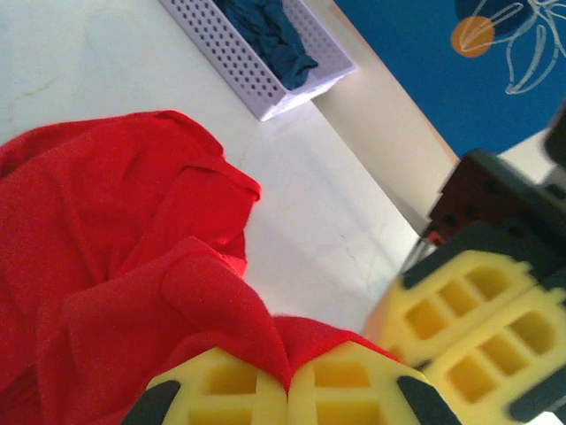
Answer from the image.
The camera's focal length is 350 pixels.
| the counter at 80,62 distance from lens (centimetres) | 43 |
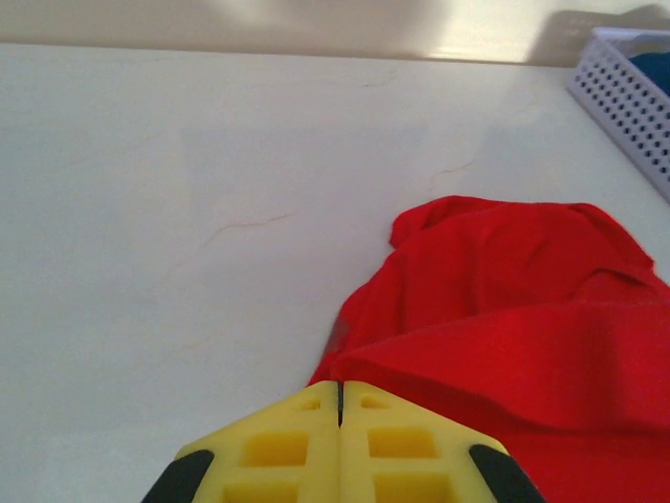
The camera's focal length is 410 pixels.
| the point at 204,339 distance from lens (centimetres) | 31 |
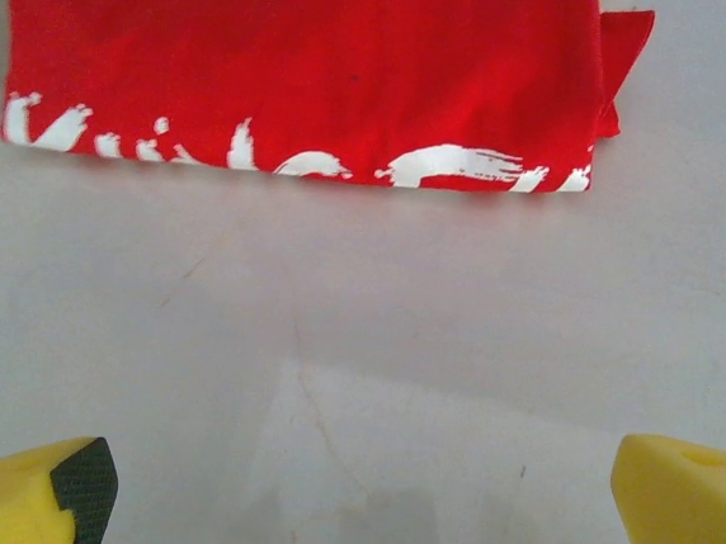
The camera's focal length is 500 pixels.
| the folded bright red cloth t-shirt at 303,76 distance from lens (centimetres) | 19 |
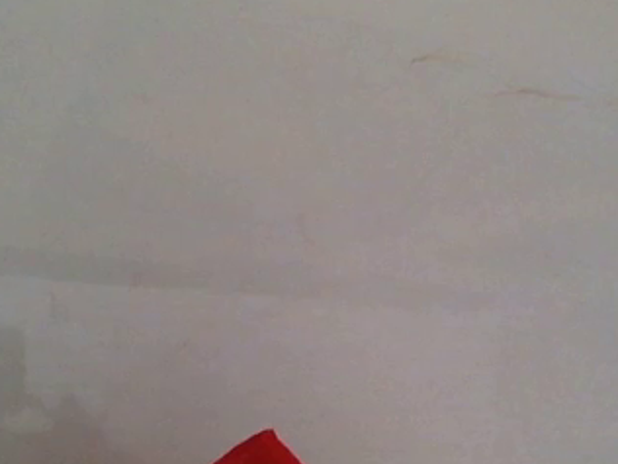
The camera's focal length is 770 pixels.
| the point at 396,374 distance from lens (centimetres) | 22 |
